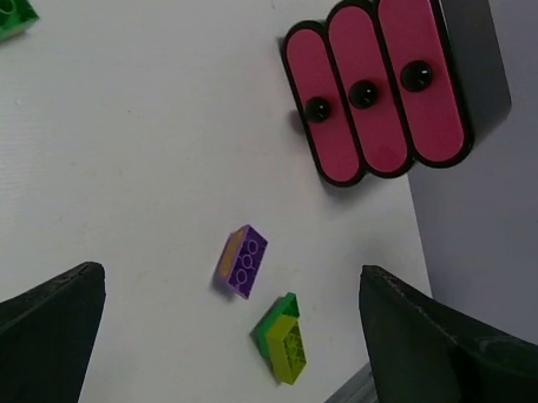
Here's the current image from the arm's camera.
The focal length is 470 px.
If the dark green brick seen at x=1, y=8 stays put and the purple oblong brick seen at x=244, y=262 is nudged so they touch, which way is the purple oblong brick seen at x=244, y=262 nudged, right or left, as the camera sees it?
Left
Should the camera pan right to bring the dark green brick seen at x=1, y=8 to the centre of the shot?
No
